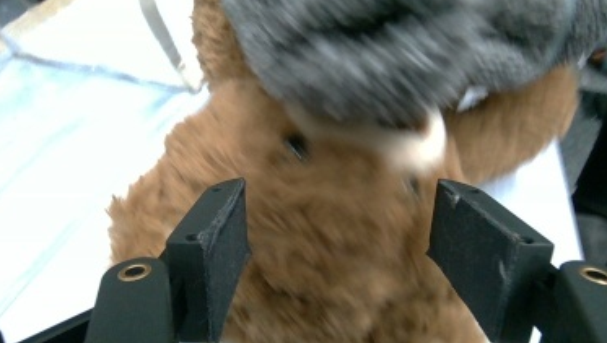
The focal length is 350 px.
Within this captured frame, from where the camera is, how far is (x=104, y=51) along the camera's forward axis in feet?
1.13

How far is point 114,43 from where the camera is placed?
0.35m

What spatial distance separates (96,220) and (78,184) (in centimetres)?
3.7

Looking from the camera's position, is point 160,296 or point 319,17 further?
point 319,17

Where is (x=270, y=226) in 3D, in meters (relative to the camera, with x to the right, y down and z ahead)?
(-0.011, 0.018, 0.115)

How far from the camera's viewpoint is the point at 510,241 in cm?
6.0

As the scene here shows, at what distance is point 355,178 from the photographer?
0.12 m

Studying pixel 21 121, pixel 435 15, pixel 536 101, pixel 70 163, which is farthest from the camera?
pixel 21 121

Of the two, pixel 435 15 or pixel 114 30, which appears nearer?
pixel 435 15

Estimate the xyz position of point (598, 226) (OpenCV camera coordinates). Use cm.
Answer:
(29.1, 5.5, 33.9)

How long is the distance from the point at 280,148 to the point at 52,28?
1.271ft

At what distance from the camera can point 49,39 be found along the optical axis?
363 millimetres

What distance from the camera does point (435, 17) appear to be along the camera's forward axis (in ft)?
0.34

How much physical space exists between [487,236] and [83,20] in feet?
1.49

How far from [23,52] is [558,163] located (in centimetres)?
47.3

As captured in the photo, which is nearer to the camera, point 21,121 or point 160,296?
point 160,296

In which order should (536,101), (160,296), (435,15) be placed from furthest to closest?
1. (536,101)
2. (435,15)
3. (160,296)

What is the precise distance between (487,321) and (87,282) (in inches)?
8.25

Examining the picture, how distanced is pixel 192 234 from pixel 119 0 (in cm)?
44.3

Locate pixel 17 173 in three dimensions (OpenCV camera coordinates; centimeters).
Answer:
(-20.4, 0.1, 25.3)

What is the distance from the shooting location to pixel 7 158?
0.26m

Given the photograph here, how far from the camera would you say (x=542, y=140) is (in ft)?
0.56

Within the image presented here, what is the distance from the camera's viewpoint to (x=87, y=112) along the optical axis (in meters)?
0.29
